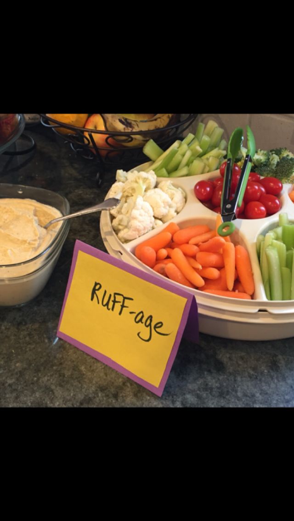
(1) Estimate depth: the banana @ (x=137, y=126).
Solution: 1051 mm or so.
(2) Estimate depth: the white cauliflower pile @ (x=143, y=203).
Solution: 915 mm or so.
(3) Estimate depth: the green plastic tongs @ (x=242, y=180).
Solution: 918 mm or so.
(4) Estimate depth: the orange carrot pile @ (x=199, y=260).
Solution: 867 mm or so.
